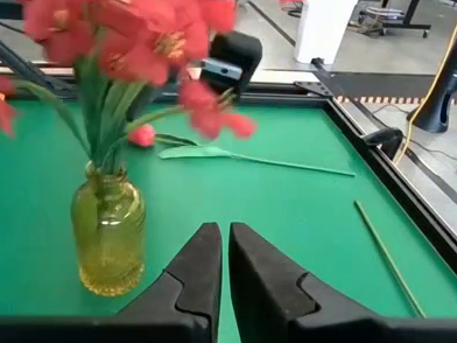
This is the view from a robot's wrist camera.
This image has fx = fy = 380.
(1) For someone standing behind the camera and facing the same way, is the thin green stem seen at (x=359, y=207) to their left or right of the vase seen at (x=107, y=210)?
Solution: right
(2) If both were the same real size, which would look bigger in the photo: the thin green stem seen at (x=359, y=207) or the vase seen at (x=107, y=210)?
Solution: the vase
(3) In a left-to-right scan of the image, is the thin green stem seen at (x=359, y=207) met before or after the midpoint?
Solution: after
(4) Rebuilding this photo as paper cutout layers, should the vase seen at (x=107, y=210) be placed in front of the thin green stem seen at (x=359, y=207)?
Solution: yes
